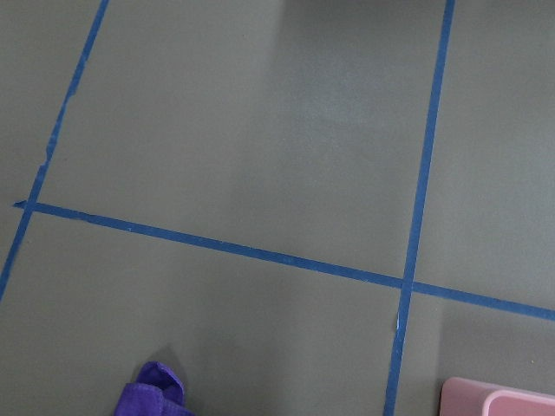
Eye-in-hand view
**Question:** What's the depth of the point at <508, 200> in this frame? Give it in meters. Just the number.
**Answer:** 0.415

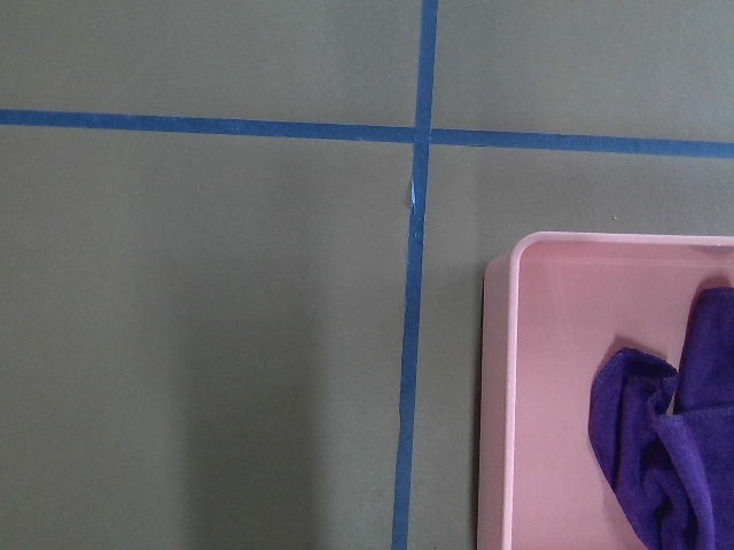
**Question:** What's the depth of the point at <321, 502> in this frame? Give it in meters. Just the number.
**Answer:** 0.345

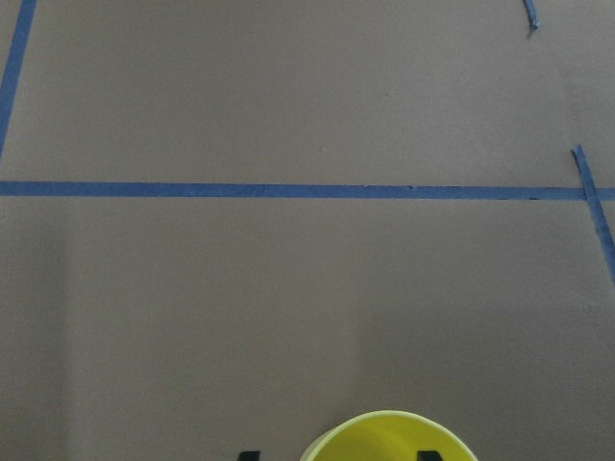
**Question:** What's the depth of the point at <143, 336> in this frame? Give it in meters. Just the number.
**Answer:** 0.248

